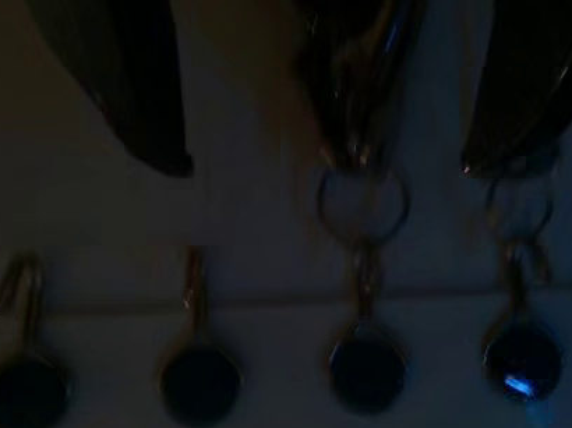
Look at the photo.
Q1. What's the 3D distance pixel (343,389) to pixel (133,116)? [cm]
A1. Around 8.9 centimetres.

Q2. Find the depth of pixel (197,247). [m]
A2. Somewhere near 0.141 metres.

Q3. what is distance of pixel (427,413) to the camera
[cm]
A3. Pixel (427,413) sits about 14.1 centimetres away.

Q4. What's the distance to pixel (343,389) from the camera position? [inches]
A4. Roughly 5.4 inches.

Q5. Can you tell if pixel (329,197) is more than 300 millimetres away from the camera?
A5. No

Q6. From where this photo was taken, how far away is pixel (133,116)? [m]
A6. Looks like 0.085 metres.

